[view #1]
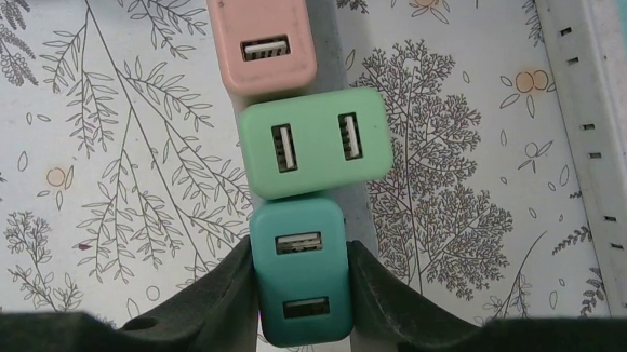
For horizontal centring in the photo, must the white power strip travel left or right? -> Left
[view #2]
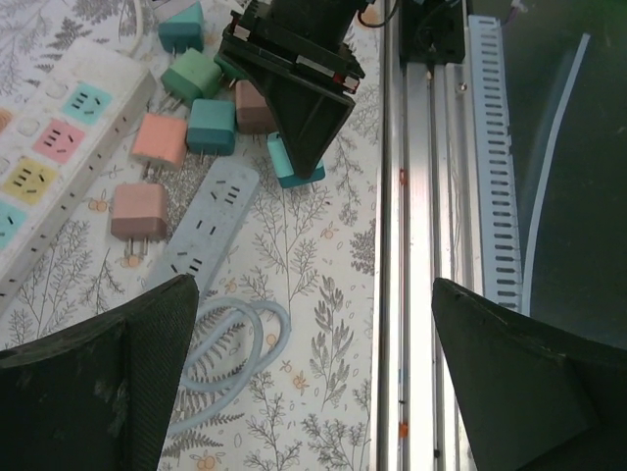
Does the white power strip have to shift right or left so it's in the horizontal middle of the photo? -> Right
